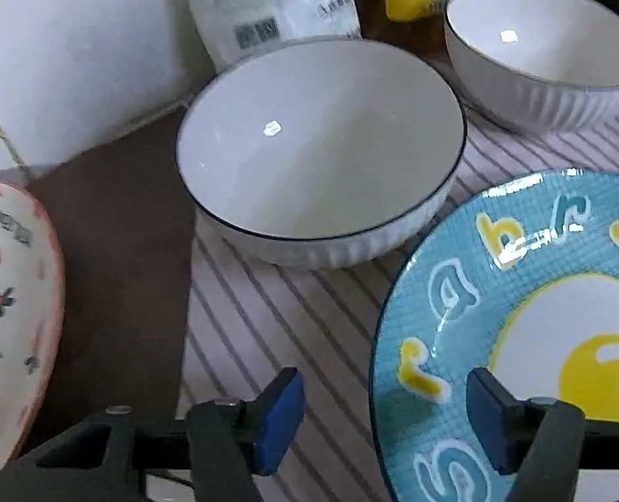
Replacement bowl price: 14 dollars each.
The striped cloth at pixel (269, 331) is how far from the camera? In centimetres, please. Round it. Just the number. 21
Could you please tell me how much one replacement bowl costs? 14 dollars
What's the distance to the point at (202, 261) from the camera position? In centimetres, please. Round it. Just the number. 24
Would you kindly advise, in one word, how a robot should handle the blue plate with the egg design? Gently
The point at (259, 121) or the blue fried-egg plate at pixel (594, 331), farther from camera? point at (259, 121)
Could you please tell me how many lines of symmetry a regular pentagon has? Five lines of symmetry
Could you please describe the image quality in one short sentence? The image is somewhat soft and grainy.
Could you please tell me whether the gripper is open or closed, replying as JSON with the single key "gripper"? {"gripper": "open"}
